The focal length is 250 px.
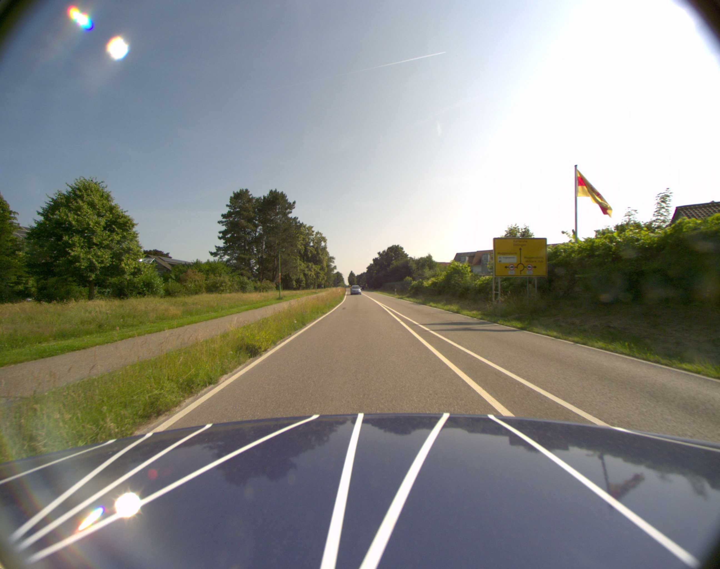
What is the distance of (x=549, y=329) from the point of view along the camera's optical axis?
9.09 meters

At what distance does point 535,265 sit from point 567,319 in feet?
9.01

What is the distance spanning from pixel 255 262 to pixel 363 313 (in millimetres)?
40405

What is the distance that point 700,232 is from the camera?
7.40 meters

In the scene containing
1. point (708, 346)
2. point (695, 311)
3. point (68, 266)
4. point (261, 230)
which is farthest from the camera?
point (261, 230)

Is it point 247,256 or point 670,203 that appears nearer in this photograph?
point 670,203

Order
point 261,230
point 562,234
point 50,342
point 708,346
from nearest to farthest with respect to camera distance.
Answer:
point 708,346, point 50,342, point 562,234, point 261,230

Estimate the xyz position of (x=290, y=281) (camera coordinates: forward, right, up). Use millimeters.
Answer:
(61438, -17328, 1536)

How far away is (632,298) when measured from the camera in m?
8.59

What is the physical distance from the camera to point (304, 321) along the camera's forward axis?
10296 millimetres

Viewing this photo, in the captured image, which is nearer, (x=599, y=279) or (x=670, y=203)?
(x=599, y=279)

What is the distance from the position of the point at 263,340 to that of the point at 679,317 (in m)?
11.3

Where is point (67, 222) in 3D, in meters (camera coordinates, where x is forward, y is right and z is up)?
(13.50, -15.72, 3.44)

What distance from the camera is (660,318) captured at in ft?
24.2

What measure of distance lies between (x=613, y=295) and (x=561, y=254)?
3440 millimetres

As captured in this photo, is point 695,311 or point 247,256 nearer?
point 695,311

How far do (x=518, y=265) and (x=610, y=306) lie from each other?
338 cm

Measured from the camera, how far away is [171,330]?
9021mm

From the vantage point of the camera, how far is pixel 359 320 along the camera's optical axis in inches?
464

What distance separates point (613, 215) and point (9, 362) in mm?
19150

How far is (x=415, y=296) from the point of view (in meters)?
29.9

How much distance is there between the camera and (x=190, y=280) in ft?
102

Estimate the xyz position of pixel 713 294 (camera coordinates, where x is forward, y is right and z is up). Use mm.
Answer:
(6539, 9098, -183)
